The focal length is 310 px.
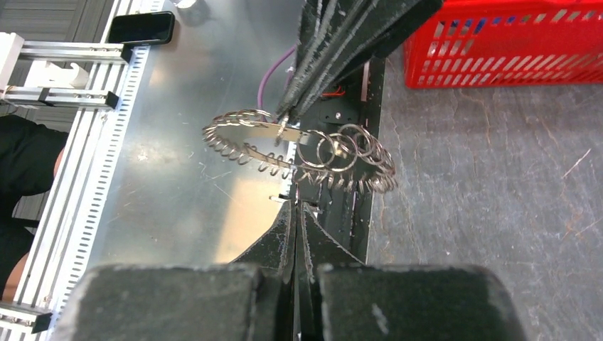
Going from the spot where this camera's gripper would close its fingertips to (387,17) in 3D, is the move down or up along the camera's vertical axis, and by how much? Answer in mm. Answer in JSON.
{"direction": "up", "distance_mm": 84}

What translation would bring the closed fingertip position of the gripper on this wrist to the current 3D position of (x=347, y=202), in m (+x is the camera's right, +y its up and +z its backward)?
(0.082, -0.035, -0.372)

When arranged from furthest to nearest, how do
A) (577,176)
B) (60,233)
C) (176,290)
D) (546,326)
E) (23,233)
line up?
(23,233) > (60,233) > (577,176) > (546,326) > (176,290)

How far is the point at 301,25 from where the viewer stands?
0.571ft

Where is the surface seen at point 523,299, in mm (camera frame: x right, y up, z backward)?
(332, -191, -451)

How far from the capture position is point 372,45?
0.600ft

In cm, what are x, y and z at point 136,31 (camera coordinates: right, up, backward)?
(-35.5, 30.3, -65.8)

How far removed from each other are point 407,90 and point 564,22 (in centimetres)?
23.4

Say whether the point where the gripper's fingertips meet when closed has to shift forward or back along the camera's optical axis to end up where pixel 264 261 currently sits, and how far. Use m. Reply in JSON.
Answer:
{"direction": "back", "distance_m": 0.071}

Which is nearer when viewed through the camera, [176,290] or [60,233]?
[176,290]

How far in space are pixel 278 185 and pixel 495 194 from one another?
35.9 centimetres

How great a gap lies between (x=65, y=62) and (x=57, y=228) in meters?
0.37

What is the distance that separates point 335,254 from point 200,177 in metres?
0.52

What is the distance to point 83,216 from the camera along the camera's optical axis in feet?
1.91

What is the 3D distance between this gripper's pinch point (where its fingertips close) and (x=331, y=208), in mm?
379

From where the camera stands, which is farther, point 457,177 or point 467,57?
point 457,177

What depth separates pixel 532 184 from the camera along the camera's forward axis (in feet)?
1.60

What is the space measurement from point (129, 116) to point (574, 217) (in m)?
0.81

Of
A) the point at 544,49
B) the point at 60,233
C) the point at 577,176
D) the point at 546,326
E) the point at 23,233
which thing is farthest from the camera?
the point at 23,233

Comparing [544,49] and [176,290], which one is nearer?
[176,290]

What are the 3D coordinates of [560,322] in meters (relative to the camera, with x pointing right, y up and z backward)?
(0.375, -0.219, -0.438)

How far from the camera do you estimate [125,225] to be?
56.5 centimetres

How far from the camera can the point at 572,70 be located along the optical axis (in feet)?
1.51

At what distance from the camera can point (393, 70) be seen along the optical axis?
22.42 inches

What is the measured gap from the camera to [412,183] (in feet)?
1.69

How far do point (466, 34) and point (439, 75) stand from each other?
11.4 centimetres

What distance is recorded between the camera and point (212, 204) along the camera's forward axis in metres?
0.55
